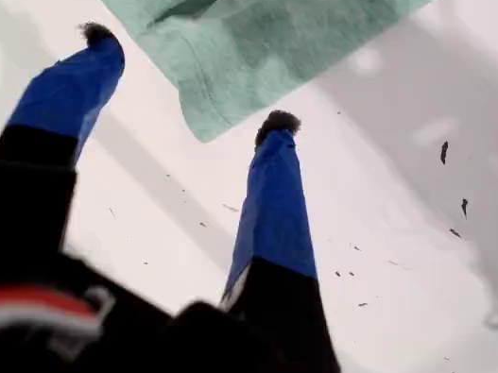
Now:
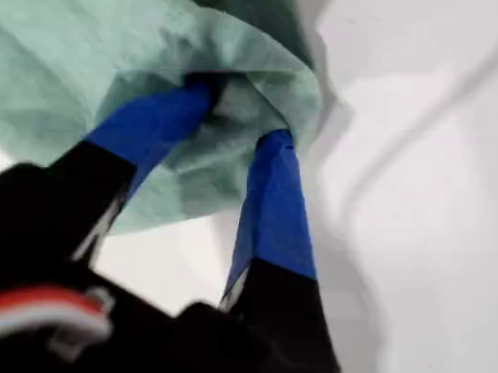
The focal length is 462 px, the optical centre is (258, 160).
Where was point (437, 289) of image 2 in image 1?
out of view
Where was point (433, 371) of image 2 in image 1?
out of view
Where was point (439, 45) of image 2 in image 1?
out of view
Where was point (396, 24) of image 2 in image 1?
out of view
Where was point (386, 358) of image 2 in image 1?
out of view
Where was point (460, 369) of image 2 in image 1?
out of view
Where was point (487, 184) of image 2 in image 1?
out of view
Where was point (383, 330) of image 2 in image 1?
out of view
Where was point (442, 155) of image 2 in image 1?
out of view
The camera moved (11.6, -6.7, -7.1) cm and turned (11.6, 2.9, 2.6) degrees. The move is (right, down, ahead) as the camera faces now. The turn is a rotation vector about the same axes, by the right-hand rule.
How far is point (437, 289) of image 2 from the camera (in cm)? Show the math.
In image 1: out of view, so can't triangulate
Estimated depth ≈ 22.8 cm
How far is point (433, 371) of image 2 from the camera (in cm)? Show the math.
In image 1: out of view, so can't triangulate
Estimated depth ≈ 25.1 cm
